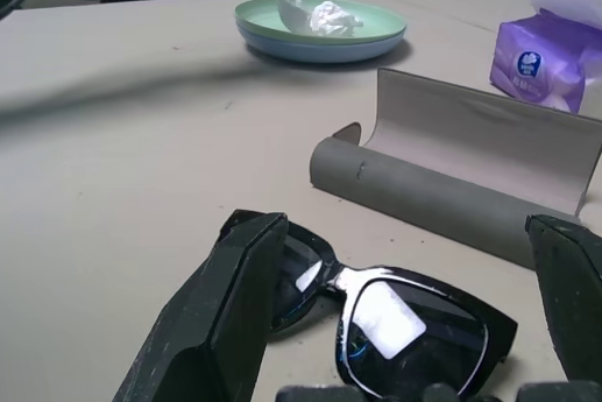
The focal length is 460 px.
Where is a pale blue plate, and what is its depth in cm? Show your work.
Position in the image: (281, 49)
Opposite edges: (247, 42), (394, 48)
Apparent size = √((394 − 247)² + (48 − 42)²) = 147 px
Actual size ≈ 15.0 cm
Distance from the camera = focal length × actual size / apparent size = 460 × 15.0 / 147 = 46.9 cm
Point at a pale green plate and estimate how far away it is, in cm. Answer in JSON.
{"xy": [382, 20], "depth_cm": 54.3}
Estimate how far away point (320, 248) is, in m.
0.204
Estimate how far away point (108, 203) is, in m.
0.252
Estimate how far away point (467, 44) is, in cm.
55.2
